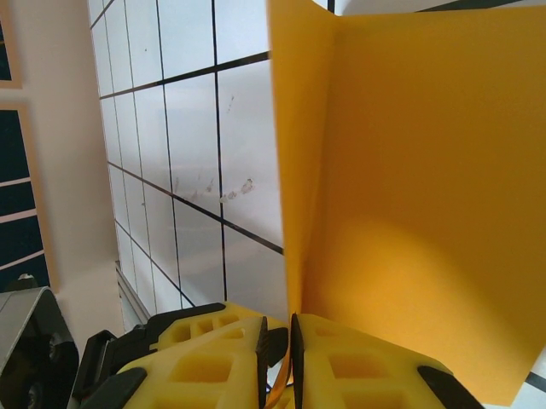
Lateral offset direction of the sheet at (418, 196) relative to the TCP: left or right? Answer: right
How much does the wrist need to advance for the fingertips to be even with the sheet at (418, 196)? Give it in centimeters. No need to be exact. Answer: about 3 centimeters
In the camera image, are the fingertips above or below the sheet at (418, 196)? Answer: below
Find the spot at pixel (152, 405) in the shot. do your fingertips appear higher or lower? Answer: higher
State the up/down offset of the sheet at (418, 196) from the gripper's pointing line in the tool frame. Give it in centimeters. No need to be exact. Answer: up by 3 centimeters
